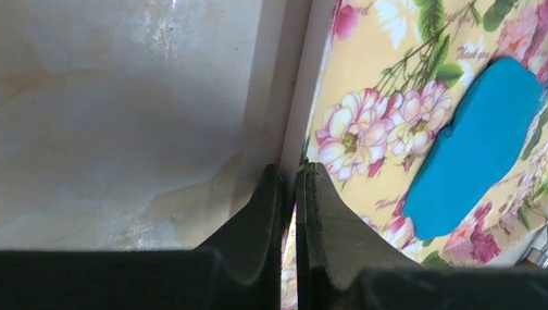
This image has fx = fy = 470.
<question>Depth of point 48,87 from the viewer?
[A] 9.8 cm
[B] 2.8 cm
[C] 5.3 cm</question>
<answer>A</answer>
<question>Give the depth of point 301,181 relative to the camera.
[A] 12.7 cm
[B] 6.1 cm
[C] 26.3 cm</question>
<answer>A</answer>
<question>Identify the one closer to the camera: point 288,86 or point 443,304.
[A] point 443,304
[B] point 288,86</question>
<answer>A</answer>
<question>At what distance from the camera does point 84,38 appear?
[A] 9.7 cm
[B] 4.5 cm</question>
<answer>A</answer>
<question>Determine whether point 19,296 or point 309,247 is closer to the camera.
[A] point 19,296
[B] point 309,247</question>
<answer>A</answer>
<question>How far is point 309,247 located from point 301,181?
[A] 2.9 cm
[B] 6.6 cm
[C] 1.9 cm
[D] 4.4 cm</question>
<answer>D</answer>
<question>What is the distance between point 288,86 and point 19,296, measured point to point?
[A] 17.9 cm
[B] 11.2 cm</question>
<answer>B</answer>
